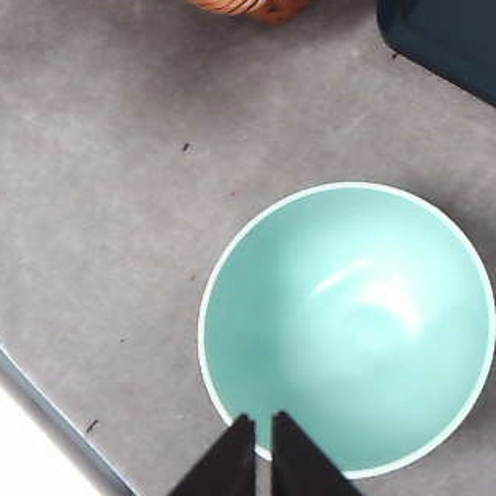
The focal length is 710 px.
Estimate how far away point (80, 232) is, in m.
0.406
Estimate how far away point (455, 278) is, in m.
0.296
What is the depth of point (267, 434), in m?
0.286
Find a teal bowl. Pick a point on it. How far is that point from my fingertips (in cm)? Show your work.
Where the fingertips would meet: pixel (265, 437), depth ≈ 12.3 cm
Teal bowl: pixel (347, 319), depth ≈ 33.3 cm
Ahead = object depth - fingertip depth = 33.3 - 12.3 = 21.0 cm
Right of the fingertips ≈ 4.0 cm
Down from the fingertips ≈ -0.5 cm
Distance = √(ahead² + right² + down²) = √(21.0² + 4.0² + (-0.5)²) = 21.4 cm
